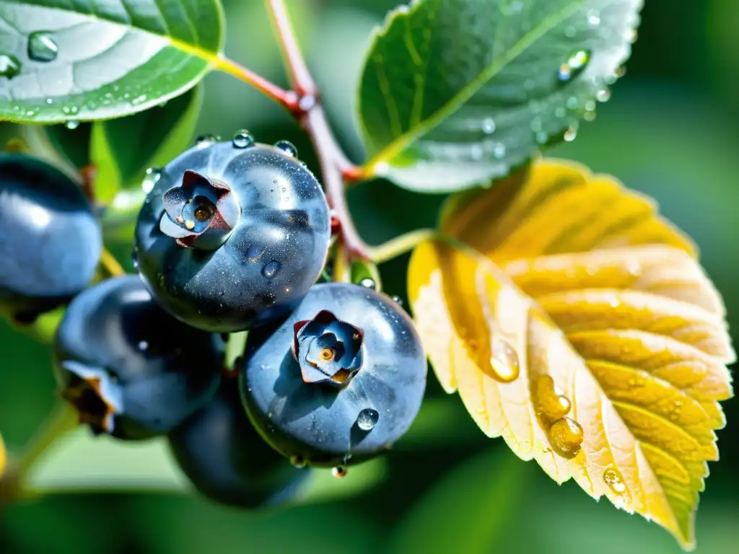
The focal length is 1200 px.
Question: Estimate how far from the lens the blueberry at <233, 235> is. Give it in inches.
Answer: 3.8 in

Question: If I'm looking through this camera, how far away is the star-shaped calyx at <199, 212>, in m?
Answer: 0.094 m

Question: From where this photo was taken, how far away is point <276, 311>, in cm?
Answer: 10.1 cm

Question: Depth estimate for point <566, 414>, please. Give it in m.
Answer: 0.110 m

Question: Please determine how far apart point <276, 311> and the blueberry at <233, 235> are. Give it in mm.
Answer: 8 mm

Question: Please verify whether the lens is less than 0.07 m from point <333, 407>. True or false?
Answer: False

